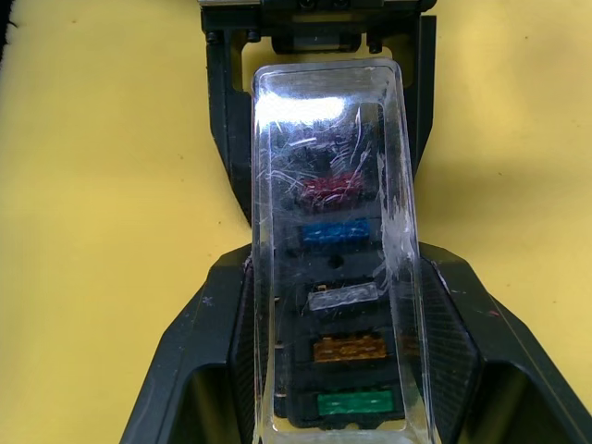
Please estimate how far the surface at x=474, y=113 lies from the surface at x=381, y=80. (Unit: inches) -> It's about 2.7 in.
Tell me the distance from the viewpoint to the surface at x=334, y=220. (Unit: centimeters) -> Roughly 9.1 cm.
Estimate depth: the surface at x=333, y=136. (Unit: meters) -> That's 0.096 m.
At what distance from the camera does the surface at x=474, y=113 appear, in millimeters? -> 143 mm from the camera.
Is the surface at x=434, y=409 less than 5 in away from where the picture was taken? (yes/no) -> yes
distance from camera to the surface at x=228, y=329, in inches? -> Roughly 2.5 in from the viewpoint.
